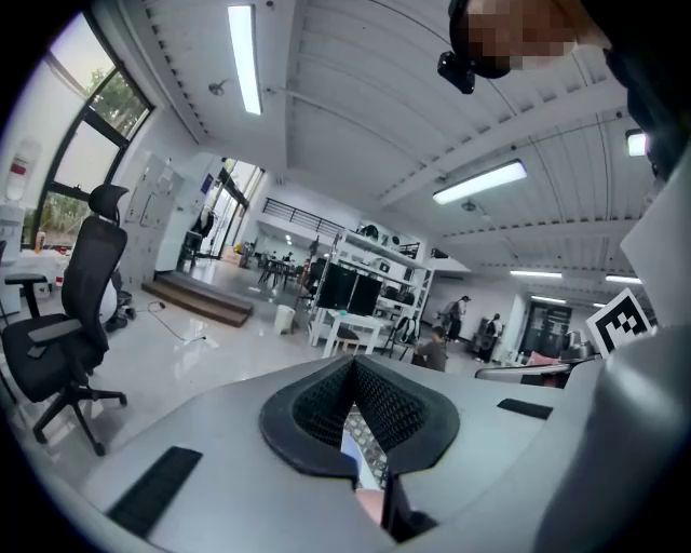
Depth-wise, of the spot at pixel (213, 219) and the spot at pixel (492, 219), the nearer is the spot at pixel (492, 219).
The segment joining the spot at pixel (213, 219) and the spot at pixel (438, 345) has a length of 5.42 m.
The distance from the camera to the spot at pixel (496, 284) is 4.45 m.
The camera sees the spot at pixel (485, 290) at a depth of 4.63 m.
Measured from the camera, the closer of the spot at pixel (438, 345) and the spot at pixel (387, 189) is the spot at pixel (438, 345).
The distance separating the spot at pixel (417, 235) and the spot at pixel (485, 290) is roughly 3.56 m.
